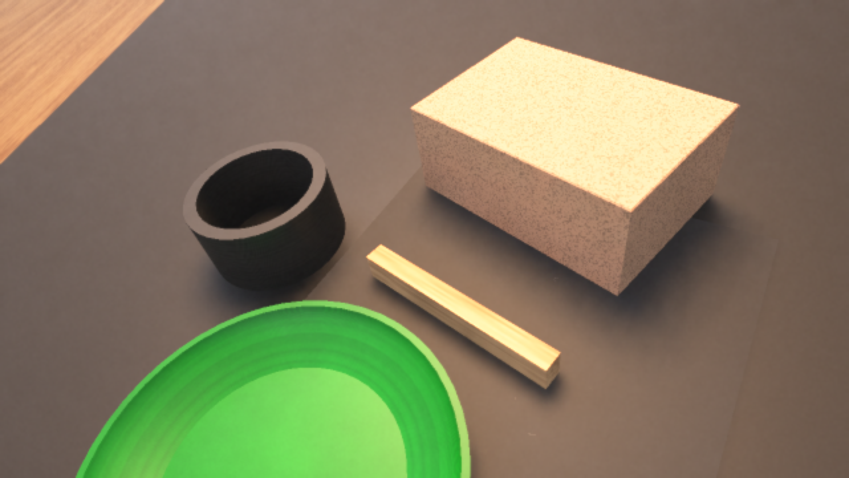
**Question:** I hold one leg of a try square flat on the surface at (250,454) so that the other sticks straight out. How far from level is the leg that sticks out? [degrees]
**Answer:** 90

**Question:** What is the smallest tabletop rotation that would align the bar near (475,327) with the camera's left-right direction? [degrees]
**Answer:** 42

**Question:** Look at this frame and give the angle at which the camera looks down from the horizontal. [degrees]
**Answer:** 46

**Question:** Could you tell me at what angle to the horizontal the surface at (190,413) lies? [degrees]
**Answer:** 28

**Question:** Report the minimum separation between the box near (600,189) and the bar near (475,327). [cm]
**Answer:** 5.8

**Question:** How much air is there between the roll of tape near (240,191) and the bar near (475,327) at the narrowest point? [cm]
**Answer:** 3.5

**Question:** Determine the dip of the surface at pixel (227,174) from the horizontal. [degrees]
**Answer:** 90

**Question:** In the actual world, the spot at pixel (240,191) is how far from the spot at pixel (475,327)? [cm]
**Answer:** 20.3

